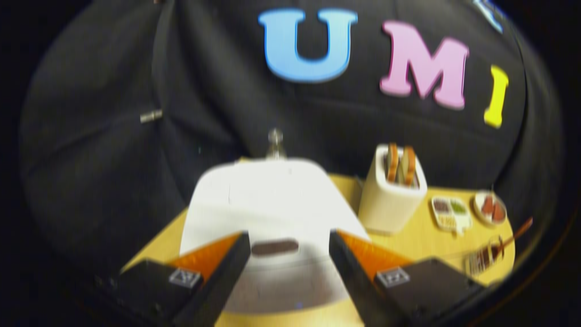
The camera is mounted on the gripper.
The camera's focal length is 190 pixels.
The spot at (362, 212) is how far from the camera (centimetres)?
41.6

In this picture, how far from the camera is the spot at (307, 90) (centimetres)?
53.3

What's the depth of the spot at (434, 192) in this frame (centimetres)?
50.4

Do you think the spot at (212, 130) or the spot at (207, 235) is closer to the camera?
spot at (207, 235)

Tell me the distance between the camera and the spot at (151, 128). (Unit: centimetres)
60.8

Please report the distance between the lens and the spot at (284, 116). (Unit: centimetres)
59.4

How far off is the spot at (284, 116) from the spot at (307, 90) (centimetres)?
13.0

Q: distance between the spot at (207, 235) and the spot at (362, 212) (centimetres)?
35.9

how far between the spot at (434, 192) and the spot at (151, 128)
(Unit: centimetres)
116.3

